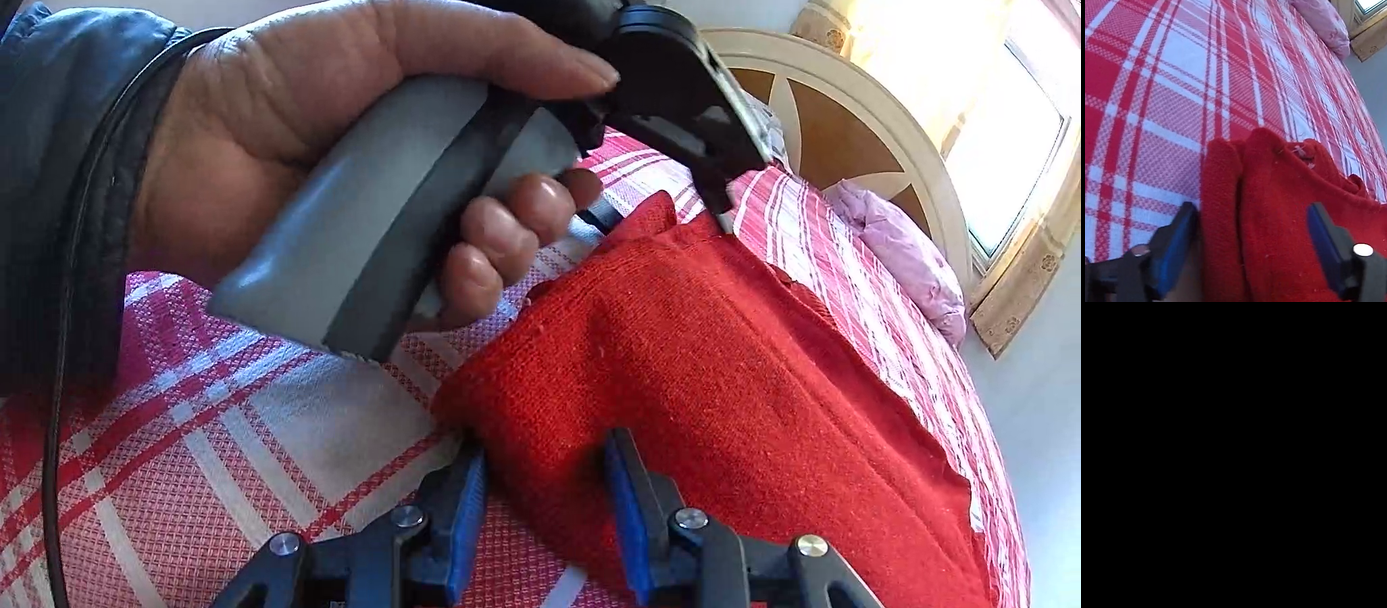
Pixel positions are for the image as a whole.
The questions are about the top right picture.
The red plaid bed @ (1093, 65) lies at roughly 113 millimeters from the camera.
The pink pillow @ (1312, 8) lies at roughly 875 millimeters from the camera.
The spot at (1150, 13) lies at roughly 168 millimeters from the camera.
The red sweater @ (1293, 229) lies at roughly 135 millimeters from the camera.
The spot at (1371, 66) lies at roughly 1687 millimeters from the camera.
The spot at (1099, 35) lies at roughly 123 millimeters from the camera.
